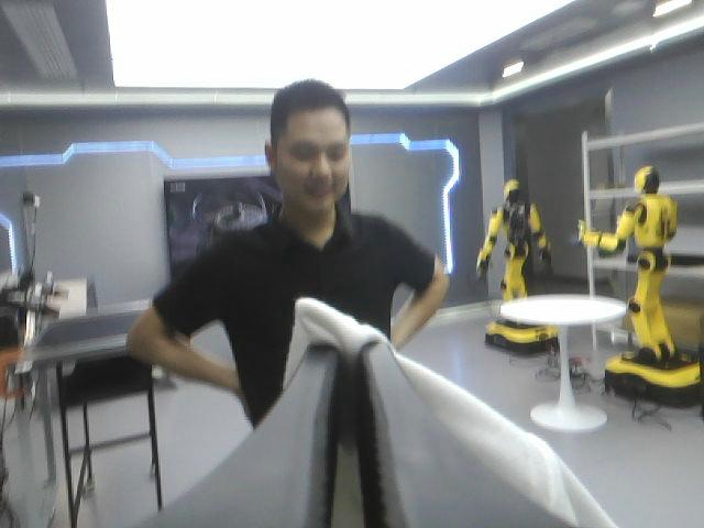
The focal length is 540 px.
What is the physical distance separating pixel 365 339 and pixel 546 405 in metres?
3.77

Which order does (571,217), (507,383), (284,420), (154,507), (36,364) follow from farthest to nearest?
(571,217) → (507,383) → (154,507) → (36,364) → (284,420)

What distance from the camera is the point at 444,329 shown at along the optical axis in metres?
5.38

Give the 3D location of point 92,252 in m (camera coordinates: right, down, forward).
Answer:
(-2.012, 0.122, 4.334)

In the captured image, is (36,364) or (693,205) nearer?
(36,364)

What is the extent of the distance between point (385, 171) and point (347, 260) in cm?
450.3

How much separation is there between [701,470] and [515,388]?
128.2 cm

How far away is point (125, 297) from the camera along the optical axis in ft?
14.42

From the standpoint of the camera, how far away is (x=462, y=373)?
422.9 cm

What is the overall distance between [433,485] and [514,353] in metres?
4.77

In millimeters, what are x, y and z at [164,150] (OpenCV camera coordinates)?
(-1524, -725, 4551)

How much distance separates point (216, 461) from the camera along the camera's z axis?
11.262ft

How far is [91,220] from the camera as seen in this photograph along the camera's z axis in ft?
14.23

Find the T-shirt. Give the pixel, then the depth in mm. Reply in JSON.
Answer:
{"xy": [473, 429], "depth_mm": 121}

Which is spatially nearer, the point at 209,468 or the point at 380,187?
the point at 209,468

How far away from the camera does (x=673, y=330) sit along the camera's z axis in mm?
3898

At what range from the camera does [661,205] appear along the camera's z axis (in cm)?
346.5

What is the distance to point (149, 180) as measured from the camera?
447.1 centimetres
